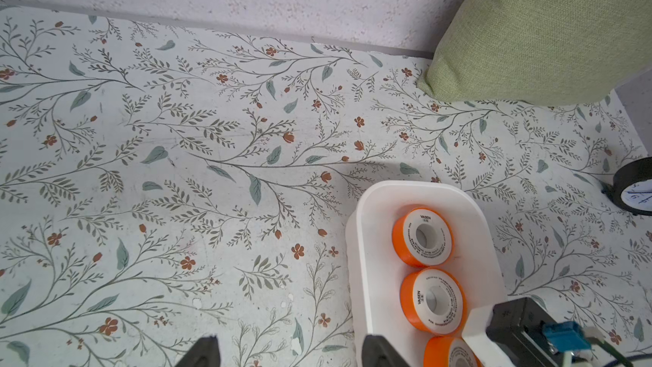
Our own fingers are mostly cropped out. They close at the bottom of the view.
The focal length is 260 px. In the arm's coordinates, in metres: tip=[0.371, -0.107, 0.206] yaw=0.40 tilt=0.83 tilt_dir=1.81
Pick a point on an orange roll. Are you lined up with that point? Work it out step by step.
Orange roll: at (448, 354)
Where the gripper would land if lowered vertically: (265, 320)
Error right in the picture ≈ 0.185 m
Error up in the picture ≈ -0.030 m
Picture right, in the arm's axes = (cos(yaw), sin(yaw)) = (cos(0.40), sin(0.40)) = (0.921, 0.389)
Picture up, in the arm's axes = (-sin(yaw), cos(yaw)) = (-0.389, 0.921)
Move = error right · picture right + error up · picture up = 0.185 · (0.921, 0.389) + (-0.030) · (-0.389, 0.921) = (0.182, 0.044) m
New position = tip + move = (0.371, -0.107) + (0.182, 0.044) = (0.553, -0.063) m
Length of the move = √(0.182² + 0.044²) = 0.187 m
Lined up (within 0.02 m)? 0.187 ≥ 0.02, so no
